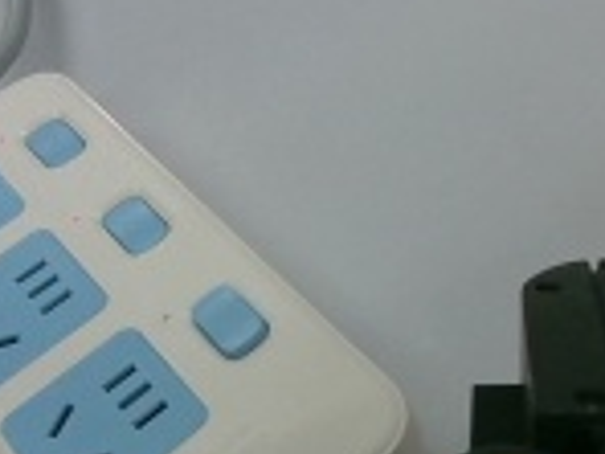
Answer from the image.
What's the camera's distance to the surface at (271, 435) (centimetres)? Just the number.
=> 18.8
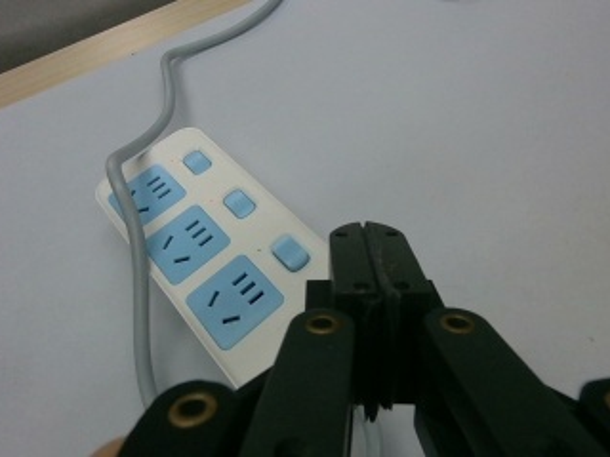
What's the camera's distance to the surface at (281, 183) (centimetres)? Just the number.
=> 25.7
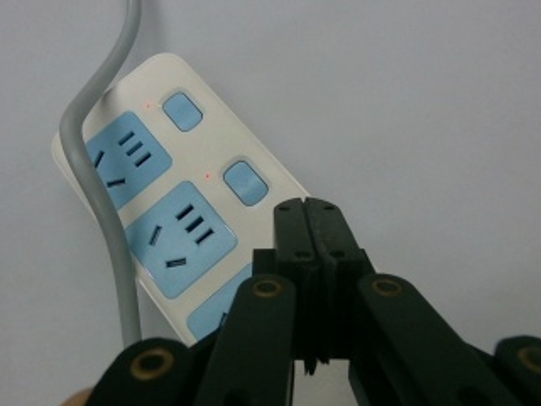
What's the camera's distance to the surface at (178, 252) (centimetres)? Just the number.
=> 13.8
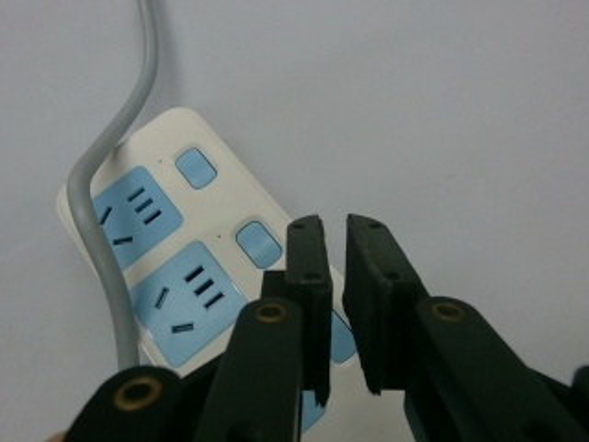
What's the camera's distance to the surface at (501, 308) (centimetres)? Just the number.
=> 16.2
